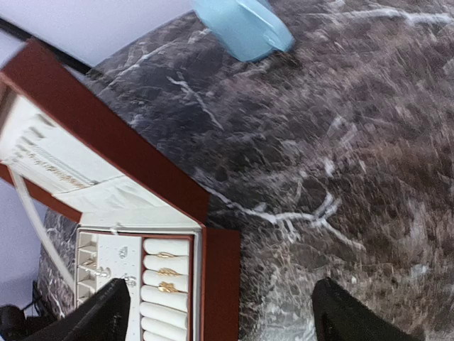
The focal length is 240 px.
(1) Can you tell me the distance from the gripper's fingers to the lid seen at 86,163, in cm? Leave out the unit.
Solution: 14.8
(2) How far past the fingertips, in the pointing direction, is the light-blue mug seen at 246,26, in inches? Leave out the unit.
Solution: 8.6
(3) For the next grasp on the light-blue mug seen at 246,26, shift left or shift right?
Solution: right
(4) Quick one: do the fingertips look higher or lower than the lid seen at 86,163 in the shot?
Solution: lower
